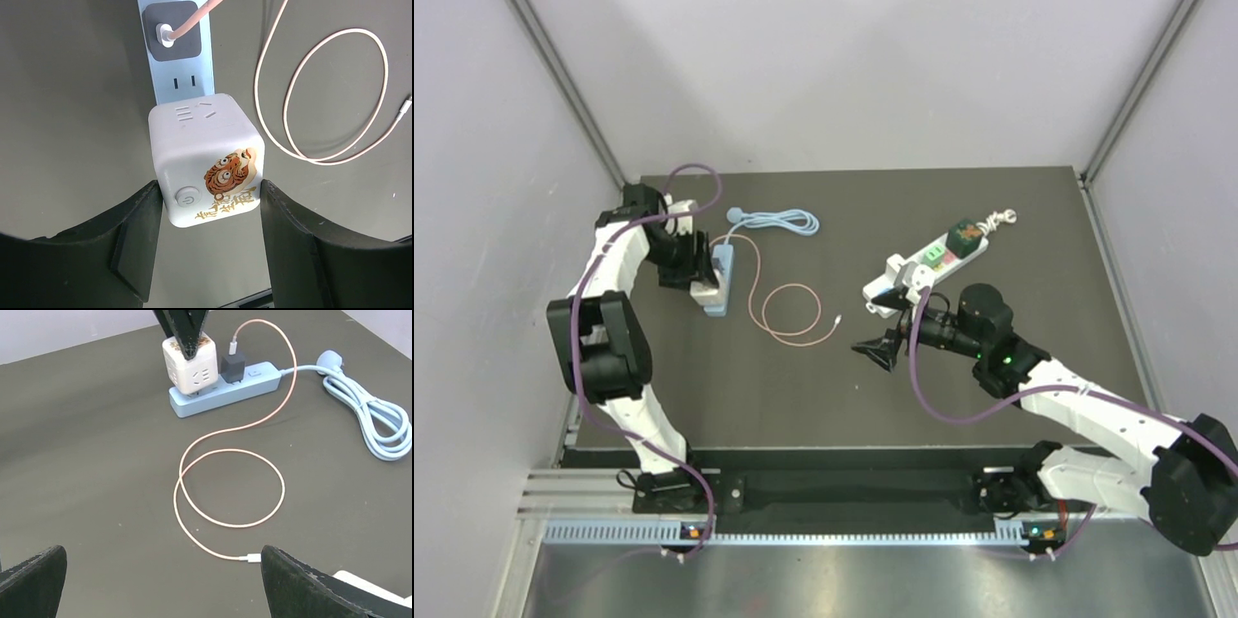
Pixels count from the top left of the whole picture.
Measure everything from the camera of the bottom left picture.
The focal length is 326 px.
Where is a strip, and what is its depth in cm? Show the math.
Location: (238, 387)
Endpoints: (170, 404), (280, 374)
Apparent size = √((280 − 170)² + (404 − 374)²) = 114 px
True size ≈ 17.5 cm
Depth = focal length × true size ÷ apparent size = 326 × 17.5 ÷ 114 = 50.0 cm
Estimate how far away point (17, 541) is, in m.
0.385
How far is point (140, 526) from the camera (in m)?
0.390
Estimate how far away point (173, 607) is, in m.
0.337
